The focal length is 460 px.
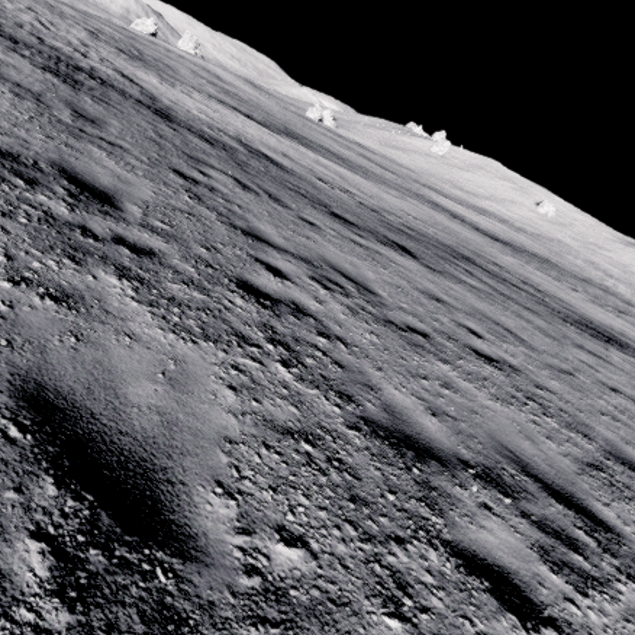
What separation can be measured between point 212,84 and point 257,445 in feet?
164

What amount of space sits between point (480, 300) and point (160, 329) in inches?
374

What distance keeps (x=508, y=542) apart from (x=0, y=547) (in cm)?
310

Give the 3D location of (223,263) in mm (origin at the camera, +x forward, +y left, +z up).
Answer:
(5243, 1088, 632)

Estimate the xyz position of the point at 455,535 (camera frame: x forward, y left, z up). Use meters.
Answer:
(3.12, -0.87, -1.40)

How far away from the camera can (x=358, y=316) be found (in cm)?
607

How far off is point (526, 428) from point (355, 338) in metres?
2.21

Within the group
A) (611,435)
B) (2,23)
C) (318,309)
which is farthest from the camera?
(2,23)

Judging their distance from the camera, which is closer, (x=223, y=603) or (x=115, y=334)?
(x=223, y=603)

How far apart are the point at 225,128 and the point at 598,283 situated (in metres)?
45.7

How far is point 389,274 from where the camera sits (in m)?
9.14

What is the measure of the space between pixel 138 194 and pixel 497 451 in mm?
5076

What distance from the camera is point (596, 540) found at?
411cm

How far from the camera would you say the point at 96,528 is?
1830mm

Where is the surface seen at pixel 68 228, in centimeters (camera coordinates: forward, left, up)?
(397, 225, 81)

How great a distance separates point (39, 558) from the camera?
1.62 metres

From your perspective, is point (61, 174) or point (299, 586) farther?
point (61, 174)

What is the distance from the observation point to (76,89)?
32.9ft

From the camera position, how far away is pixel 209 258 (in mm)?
5127

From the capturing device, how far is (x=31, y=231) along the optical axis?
11.7 feet

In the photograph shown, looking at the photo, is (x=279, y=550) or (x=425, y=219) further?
(x=425, y=219)

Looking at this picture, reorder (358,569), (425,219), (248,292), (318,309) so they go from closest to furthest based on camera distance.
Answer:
1. (358,569)
2. (248,292)
3. (318,309)
4. (425,219)

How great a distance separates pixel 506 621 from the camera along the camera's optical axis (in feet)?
8.82
